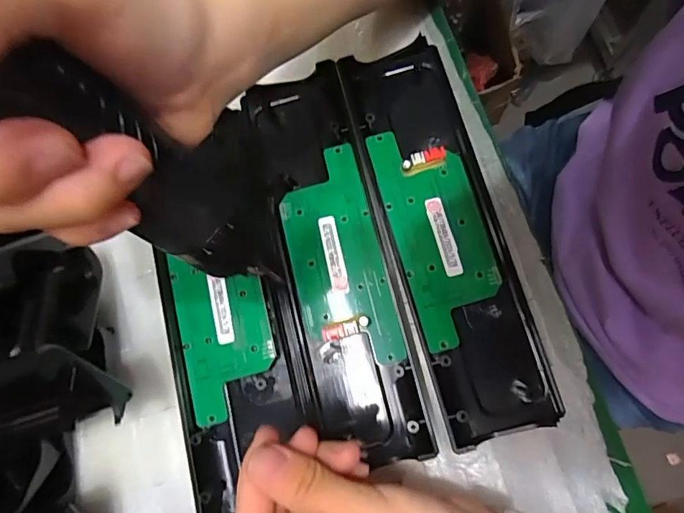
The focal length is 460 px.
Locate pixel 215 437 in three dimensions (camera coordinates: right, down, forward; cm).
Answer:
(-7.5, 10.9, 28.3)

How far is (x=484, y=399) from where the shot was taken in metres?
0.264

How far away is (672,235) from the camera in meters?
0.263

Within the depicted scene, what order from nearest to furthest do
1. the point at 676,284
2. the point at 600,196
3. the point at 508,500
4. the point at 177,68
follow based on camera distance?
the point at 177,68, the point at 508,500, the point at 676,284, the point at 600,196

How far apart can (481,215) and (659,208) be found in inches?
4.11

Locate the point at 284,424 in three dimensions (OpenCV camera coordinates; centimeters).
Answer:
(-3.4, 10.0, 27.8)

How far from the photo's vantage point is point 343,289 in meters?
0.279

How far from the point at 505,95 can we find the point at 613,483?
2.913 feet

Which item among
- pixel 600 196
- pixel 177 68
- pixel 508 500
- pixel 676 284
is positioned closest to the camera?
pixel 177 68

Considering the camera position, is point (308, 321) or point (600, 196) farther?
point (600, 196)

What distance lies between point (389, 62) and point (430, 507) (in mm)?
263

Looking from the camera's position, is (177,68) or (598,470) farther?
(598,470)

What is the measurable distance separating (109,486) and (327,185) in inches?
8.90

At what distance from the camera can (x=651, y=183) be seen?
10.20 inches

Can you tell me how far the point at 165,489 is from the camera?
11.09 inches

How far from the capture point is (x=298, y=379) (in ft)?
0.929

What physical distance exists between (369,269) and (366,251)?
1.1cm

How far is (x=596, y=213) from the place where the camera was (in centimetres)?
34.8

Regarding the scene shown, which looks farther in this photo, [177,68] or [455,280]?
[455,280]

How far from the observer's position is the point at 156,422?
292mm

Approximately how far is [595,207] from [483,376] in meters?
0.180

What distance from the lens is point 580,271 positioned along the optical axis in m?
0.394

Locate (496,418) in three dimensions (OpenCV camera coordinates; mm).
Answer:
(89, 93, 257)
